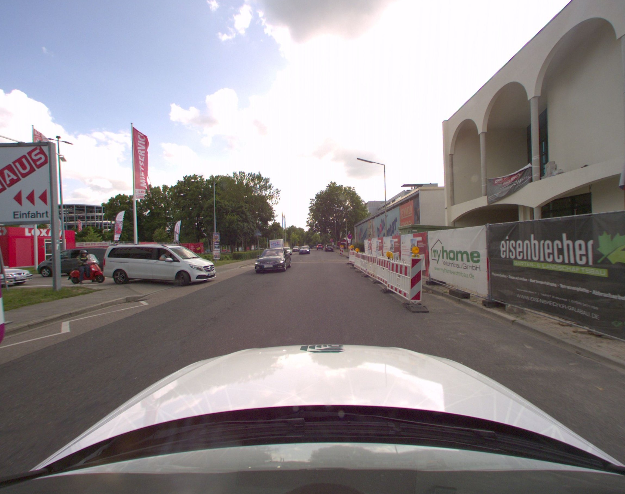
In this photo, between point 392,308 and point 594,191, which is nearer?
point 392,308

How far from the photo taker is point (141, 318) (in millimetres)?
6355

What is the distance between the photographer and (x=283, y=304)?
23.1ft

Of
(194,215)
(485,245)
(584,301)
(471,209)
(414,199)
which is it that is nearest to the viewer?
(584,301)

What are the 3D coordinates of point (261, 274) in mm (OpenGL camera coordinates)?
(-2992, -1551, -15412)

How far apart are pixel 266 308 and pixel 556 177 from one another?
14699 millimetres

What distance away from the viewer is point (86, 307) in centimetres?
778

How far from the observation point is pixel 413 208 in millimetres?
30763

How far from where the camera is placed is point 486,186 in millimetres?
17595

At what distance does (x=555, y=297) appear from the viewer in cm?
461

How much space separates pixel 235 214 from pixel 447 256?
47802 millimetres

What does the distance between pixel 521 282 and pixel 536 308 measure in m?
0.57

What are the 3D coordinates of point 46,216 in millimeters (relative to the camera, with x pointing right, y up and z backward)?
(-22342, 2553, -22634)

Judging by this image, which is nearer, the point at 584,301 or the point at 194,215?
the point at 584,301

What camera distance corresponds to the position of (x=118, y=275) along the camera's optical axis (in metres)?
12.8

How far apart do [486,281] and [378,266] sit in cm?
445

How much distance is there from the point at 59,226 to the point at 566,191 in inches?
1375

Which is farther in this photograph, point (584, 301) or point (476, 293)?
point (476, 293)

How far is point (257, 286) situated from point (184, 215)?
65.8m

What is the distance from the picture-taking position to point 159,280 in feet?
41.3

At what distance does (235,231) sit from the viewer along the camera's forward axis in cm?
4942

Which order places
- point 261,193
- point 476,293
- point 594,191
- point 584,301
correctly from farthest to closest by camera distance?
point 261,193 → point 594,191 → point 476,293 → point 584,301

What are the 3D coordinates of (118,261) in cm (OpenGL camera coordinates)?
(-923, -69, -1273)
